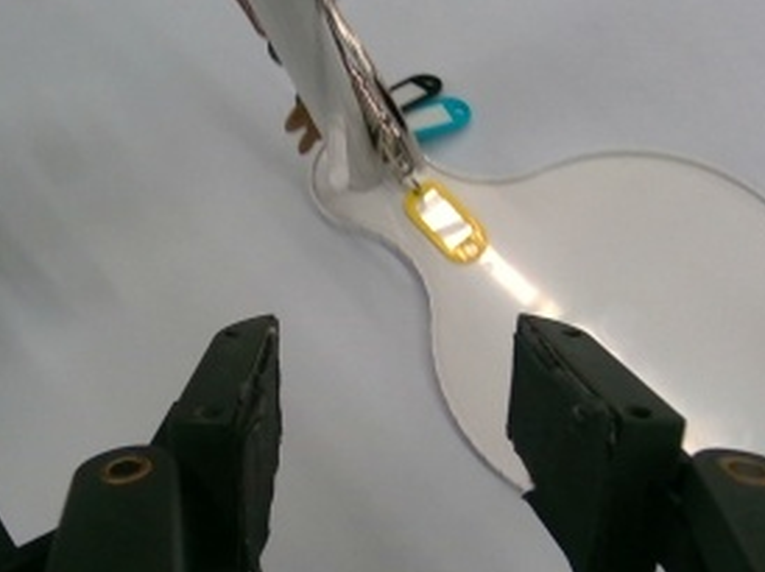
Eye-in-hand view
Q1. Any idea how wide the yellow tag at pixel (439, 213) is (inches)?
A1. 0.9 inches

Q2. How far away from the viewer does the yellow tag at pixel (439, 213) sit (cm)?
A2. 30.6 centimetres

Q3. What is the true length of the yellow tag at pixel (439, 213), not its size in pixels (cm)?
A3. 4.6 centimetres

